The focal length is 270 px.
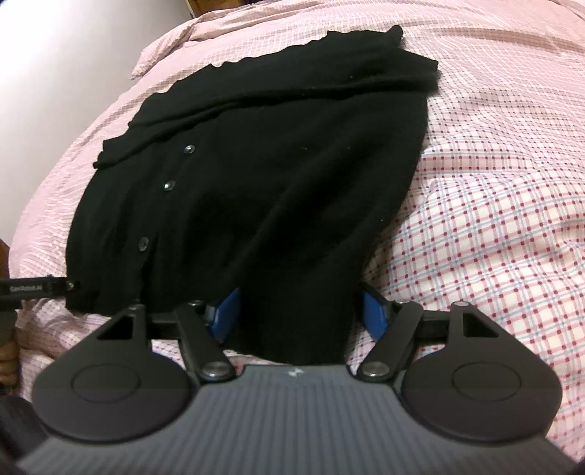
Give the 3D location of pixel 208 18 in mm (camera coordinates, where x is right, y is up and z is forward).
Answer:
(-418, 987, 931)

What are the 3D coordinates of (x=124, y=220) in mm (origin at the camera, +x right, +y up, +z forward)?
(-162, 9, 217)

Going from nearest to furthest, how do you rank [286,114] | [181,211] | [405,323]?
[405,323] → [181,211] → [286,114]

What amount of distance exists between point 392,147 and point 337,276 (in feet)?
0.32

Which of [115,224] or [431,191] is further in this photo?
[115,224]

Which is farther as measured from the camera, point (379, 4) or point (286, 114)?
point (379, 4)

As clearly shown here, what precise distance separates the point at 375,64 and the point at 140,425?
30.1 cm

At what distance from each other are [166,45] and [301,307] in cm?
132.7

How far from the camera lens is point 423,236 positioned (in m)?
0.14

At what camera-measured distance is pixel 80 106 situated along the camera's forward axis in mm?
1329

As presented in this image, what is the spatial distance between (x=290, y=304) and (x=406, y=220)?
82 millimetres

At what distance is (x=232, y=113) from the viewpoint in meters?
0.26

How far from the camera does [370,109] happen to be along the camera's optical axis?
0.20 m

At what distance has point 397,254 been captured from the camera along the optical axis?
0.484ft

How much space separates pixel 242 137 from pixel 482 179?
0.619ft

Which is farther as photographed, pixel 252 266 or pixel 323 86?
pixel 323 86

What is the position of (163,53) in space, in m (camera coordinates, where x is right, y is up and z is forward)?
(-0.613, 0.803, 0.932)

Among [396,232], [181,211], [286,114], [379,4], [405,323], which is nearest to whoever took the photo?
[405,323]

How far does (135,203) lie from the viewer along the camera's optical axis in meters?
0.23

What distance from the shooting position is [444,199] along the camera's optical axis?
0.14 metres

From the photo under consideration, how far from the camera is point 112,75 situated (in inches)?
60.77

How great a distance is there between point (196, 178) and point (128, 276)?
0.317 ft

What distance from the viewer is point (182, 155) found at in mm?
247
